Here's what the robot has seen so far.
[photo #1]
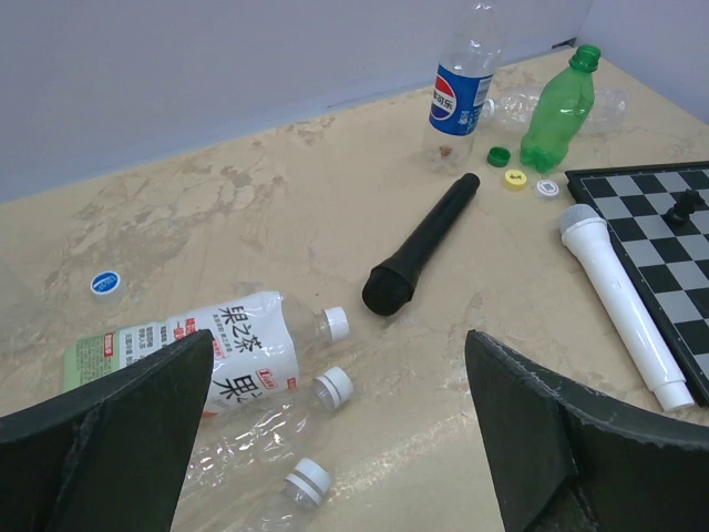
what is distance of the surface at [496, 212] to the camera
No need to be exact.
21 in.
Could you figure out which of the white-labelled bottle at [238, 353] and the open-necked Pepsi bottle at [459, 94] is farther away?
The open-necked Pepsi bottle.
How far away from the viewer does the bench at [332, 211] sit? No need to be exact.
21 in.
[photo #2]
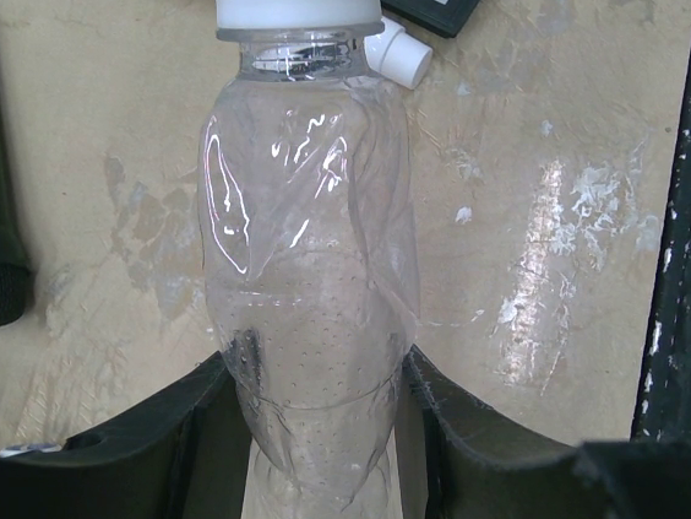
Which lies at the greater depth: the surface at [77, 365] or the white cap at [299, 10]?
The surface at [77, 365].
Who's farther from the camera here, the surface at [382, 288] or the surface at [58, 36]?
The surface at [58, 36].
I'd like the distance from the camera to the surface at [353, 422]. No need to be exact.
4 in.
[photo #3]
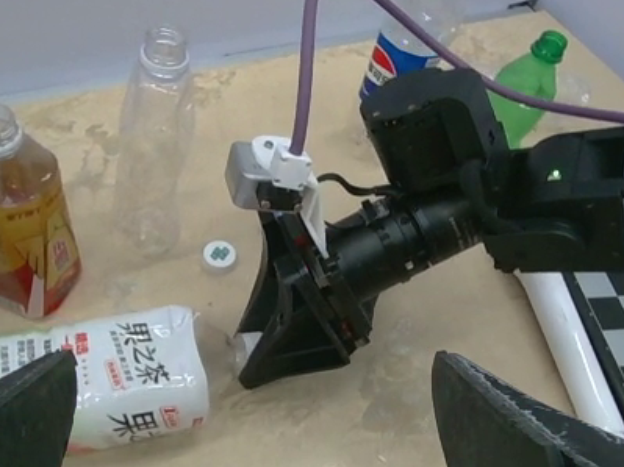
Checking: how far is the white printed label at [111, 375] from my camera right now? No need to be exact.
15 in.
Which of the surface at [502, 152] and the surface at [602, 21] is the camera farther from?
The surface at [602, 21].
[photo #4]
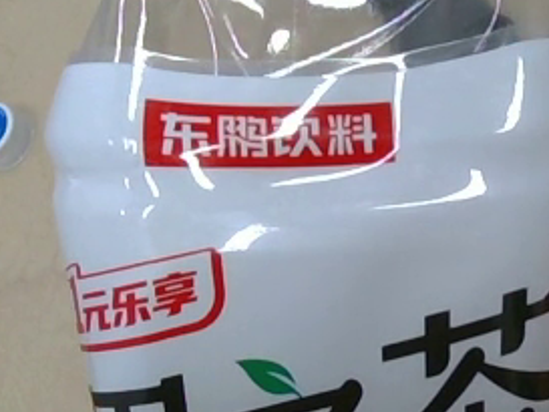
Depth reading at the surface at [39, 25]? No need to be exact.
18 in.
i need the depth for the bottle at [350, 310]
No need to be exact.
3 in.
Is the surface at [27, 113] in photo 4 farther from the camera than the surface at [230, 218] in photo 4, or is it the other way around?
The surface at [27, 113] in photo 4.
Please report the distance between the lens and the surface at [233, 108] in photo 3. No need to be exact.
26 in.
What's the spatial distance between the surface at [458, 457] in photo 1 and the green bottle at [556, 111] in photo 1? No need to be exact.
16 in.
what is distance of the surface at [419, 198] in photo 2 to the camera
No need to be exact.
11 in.
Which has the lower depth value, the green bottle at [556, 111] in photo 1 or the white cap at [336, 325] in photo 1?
The white cap.
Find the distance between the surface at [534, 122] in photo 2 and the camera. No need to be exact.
11 in.
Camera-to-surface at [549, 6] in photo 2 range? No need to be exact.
11 in.
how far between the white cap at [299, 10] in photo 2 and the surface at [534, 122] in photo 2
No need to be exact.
9 in.
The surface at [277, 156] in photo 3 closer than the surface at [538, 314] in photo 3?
Yep.
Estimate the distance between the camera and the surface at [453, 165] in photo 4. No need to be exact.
3 in.
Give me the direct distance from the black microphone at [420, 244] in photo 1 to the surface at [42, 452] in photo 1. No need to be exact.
16 in.
